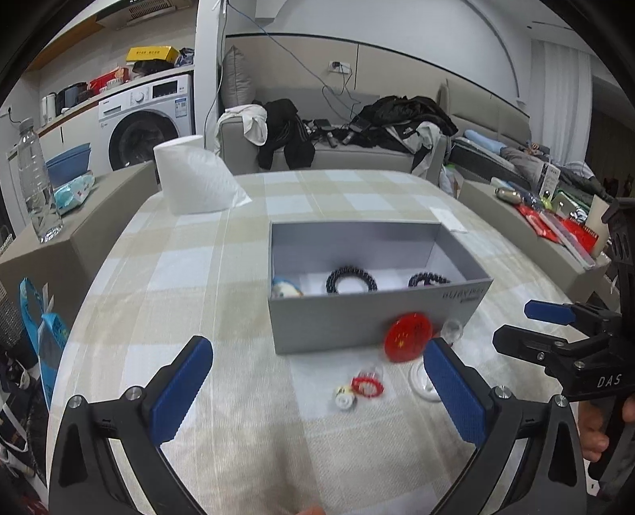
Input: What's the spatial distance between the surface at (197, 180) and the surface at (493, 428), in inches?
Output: 16.6 in
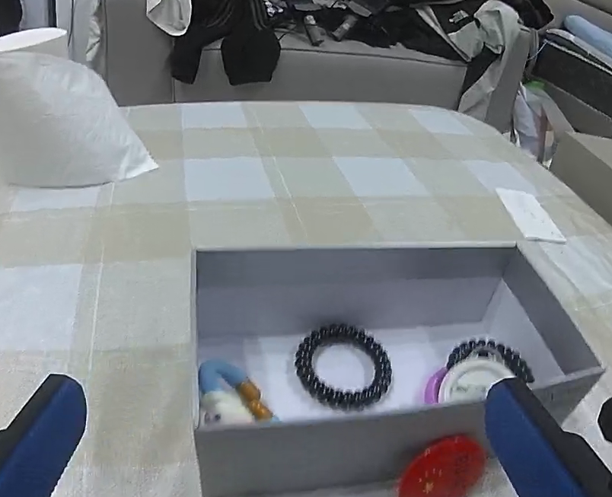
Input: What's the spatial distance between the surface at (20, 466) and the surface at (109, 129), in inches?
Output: 13.8 in
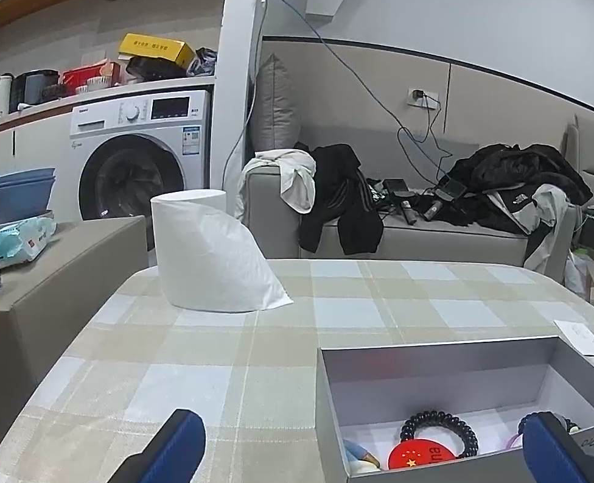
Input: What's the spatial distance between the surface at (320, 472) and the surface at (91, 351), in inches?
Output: 9.6 in
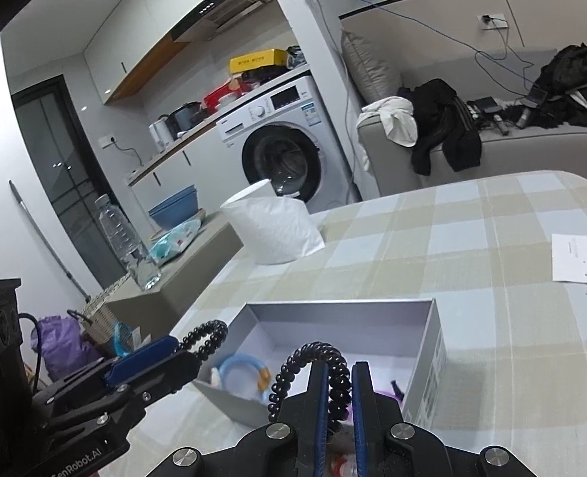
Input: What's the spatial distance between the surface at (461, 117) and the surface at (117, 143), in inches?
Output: 96.9 in
